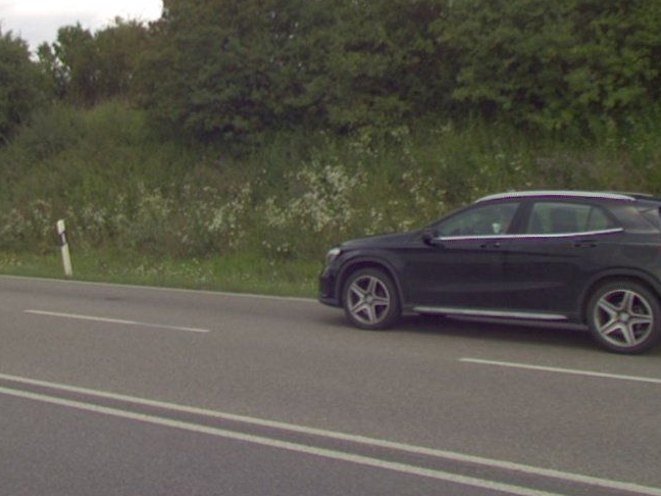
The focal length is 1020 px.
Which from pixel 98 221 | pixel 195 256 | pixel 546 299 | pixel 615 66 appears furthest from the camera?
pixel 98 221

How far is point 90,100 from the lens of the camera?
35.5 m

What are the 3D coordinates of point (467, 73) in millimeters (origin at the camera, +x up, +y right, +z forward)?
(3153, 2468, 19350)

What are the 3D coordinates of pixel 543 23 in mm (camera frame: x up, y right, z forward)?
(3931, 3737, 18917)

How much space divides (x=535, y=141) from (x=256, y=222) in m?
5.46

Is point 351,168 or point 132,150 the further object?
point 132,150

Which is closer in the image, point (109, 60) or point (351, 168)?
point (351, 168)

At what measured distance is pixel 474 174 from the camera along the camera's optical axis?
1912 centimetres

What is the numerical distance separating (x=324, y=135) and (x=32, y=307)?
384 inches

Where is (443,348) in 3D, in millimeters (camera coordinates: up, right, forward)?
(-944, 1049, 10363)

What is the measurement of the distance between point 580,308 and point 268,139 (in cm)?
1366

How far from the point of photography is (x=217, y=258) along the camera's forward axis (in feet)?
65.0

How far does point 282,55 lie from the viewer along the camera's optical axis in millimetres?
22039

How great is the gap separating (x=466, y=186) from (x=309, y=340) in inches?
349

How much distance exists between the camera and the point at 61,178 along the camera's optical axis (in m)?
25.8

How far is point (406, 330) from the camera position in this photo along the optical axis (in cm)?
1131

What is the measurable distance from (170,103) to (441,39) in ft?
20.6

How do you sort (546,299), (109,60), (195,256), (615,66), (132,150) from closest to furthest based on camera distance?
(546,299)
(615,66)
(195,256)
(132,150)
(109,60)

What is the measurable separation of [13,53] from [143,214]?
9840mm

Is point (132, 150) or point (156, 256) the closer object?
point (156, 256)

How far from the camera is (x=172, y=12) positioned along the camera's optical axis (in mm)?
23575

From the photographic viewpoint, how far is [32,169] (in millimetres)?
26650

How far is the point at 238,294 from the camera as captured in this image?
16307 millimetres
